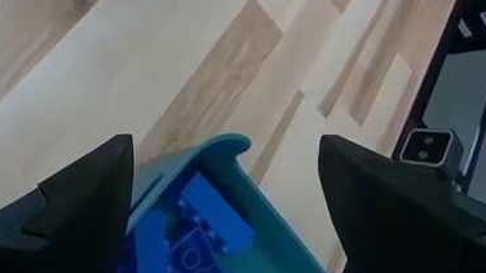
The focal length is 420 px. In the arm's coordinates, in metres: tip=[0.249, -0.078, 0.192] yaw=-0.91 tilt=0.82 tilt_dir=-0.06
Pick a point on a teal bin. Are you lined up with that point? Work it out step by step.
Teal bin: pixel (211, 184)
Where the gripper would land if it went straight down: (31, 169)
Error right in the image ≈ 0.106 m
Error up in the image ≈ -0.008 m
Image right, in the arm's axes = (cos(yaw), sin(yaw)) = (cos(-0.91), sin(-0.91)) = (0.614, -0.790)
Image up, in the arm's axes = (-sin(yaw), cos(yaw)) = (0.790, 0.614)
Move = error right · image right + error up · image up = 0.106 · (0.614, -0.790) + (-0.008) · (0.790, 0.614) = (0.059, -0.089) m
Target = tip + move = (0.249, -0.078) + (0.059, -0.089) = (0.308, -0.167) m
Distance to move = √(0.059² + (-0.089)²) = 0.107 m
Lined up (within 0.02 m)? 0.107 ≥ 0.02, so no
